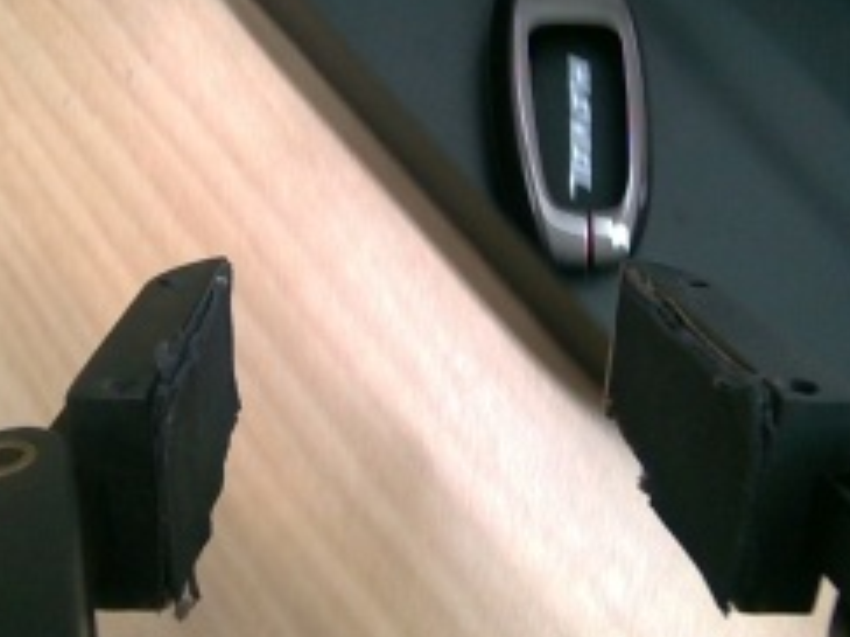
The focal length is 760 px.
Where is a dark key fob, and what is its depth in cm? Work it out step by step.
Location: (568, 71)
Endpoints: (497, 117), (646, 103)
Apparent size = √((646 − 497)² + (117 − 103)²) = 150 px
True size ≈ 3.9 cm
Distance = focal length × true size / apparent size = 760 × 3.9 / 150 = 19.8 cm
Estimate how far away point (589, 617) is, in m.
0.177
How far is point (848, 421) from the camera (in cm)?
6.8
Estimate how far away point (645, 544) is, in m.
0.182
